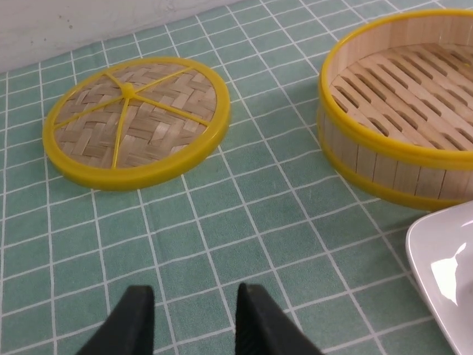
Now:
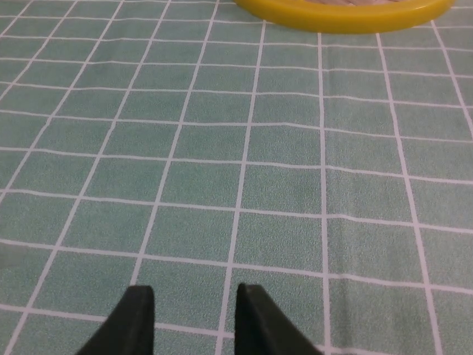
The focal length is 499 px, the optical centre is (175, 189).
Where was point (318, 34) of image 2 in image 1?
[138, 190]
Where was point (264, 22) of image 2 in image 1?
[92, 192]
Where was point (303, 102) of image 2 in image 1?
[145, 276]
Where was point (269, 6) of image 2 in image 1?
[90, 184]
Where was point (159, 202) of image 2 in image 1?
out of view
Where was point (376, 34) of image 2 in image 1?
[181, 175]
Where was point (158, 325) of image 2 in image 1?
out of view
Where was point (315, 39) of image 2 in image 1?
[137, 198]
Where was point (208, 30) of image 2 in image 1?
[48, 218]
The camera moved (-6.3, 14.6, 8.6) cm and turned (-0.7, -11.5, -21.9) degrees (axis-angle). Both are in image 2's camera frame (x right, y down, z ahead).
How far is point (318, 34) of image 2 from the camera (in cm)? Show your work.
In image 1: (138, 190)
Lens distortion: small
Without the rotation = (138, 190) rotated by (0.7, 11.5, 21.9) degrees = (240, 189)
Parallax in y = 189 - 34 = 155 px
Pixels from centre = 189 - 189 = 0 px
Depth = (focal length · move down - pixels from centre · move ahead) / parallax = (499 · 14.6 - 0 · 8.6) / 155 = (7285.4 - 0) / 155 = 7285.4 / 155 = 47.0 cm
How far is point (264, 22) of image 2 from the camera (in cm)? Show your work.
In image 1: (92, 192)
Lens distortion: small
Without the rotation = (92, 192) rotated by (0.7, 11.5, 21.9) degrees = (196, 174)
Parallax in y = 174 - 22 = 152 px
Pixels from centre = 174 - 189 = -15 px
Depth = (focal length · move down - pixels from centre · move ahead) / parallax = (499 · 14.6 - (-15) · 8.6) / 152 = (7285.4 - (-129)) / 152 = 7414.4 / 152 = 48.8 cm
